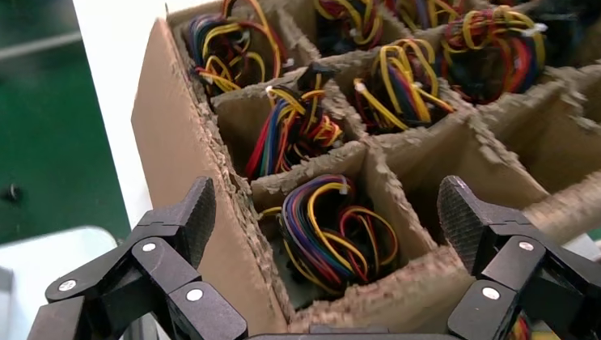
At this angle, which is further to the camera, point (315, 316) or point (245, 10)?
point (245, 10)

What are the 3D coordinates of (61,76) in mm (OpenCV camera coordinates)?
(-1069, -418, 1566)

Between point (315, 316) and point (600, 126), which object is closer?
point (315, 316)

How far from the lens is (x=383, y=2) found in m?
0.327

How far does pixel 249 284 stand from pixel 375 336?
0.139m

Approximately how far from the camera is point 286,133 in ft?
0.841

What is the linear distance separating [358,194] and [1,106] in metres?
1.823

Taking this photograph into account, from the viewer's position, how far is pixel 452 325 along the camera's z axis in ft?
0.236

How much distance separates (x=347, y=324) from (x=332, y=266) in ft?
0.156

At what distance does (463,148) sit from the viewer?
291 mm

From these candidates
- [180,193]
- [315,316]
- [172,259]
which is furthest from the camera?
[180,193]

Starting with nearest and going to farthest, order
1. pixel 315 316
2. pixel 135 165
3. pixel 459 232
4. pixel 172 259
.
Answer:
pixel 172 259 → pixel 459 232 → pixel 315 316 → pixel 135 165

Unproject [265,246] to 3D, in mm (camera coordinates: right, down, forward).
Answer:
(-21, 46, 212)

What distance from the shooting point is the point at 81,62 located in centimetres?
159.9

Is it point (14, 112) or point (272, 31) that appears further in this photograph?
point (14, 112)

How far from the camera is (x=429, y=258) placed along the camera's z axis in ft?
0.670

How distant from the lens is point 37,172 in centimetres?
137.2

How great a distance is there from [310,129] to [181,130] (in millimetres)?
93

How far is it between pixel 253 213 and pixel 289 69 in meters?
0.132

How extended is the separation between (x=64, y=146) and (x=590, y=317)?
169.5cm

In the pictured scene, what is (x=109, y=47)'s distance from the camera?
605mm

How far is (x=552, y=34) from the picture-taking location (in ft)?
0.911

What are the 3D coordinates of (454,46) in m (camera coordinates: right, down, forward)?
(0.138, -0.110, 0.312)
